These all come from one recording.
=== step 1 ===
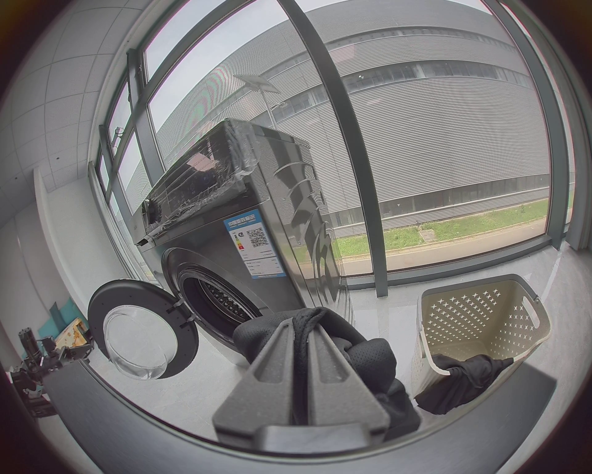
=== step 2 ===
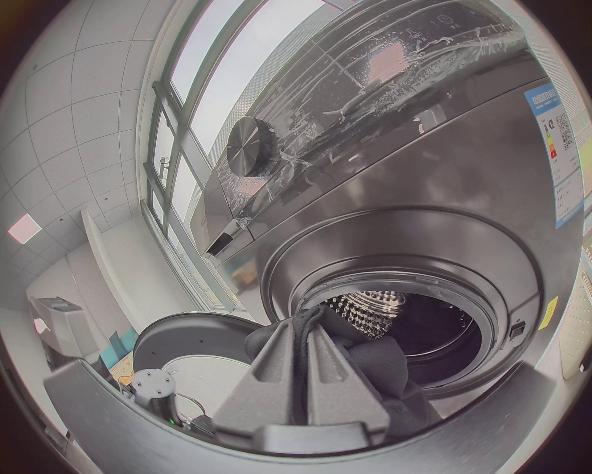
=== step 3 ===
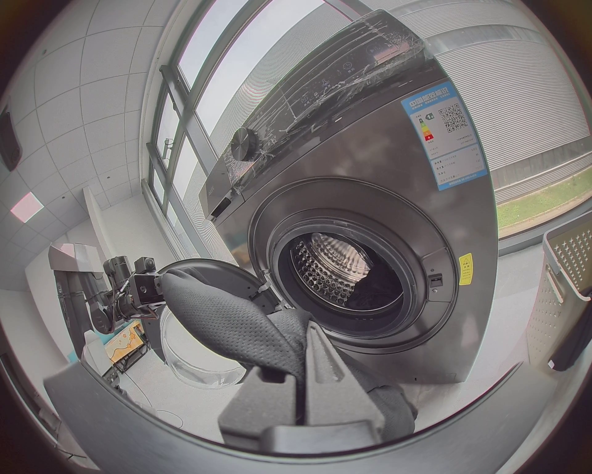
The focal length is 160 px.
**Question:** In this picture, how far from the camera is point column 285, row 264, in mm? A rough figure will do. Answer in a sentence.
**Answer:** From where the picture was taken, point column 285, row 264 is about 420 millimetres away.

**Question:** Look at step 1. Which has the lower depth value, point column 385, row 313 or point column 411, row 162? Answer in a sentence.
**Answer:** In the depth comparison of point column 385, row 313 and point column 411, row 162, the closer one is point column 411, row 162.

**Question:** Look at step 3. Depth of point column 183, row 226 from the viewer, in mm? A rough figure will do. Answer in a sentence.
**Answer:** Looking through the camera, point column 183, row 226 is about 2298 millimetres away.

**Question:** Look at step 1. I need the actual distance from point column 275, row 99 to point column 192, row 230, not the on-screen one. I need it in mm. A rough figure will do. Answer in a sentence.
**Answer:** The segment joining point column 275, row 99 and point column 192, row 230 has a length of 798 millimetres.

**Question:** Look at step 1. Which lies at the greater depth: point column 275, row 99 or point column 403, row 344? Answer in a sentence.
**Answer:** For point column 275, row 99 versus point column 403, row 344, the deeper object is point column 275, row 99.

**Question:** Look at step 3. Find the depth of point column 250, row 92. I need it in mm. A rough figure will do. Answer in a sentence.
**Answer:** Measured from the camera, point column 250, row 92 is 832 millimetres away.

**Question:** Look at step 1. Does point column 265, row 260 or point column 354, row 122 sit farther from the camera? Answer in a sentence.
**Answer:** Of the two, point column 265, row 260 and point column 354, row 122, the farther is point column 354, row 122.

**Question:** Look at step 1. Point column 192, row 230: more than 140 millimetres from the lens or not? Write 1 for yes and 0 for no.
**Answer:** 1

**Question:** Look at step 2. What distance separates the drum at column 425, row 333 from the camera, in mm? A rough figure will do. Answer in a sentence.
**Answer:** Along the camera's viewing axis, the drum at column 425, row 333 is 276 millimetres out.

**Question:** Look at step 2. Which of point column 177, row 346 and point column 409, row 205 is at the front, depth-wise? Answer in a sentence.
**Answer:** Comparing point column 177, row 346 with point column 409, row 205, the nearer to the camera is point column 409, row 205.

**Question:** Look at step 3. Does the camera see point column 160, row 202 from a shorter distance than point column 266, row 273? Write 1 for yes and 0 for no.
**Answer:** 0

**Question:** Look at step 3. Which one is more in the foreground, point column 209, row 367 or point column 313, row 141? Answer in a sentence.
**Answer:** Of point column 209, row 367 and point column 313, row 141, the lower depth value goes to point column 313, row 141.

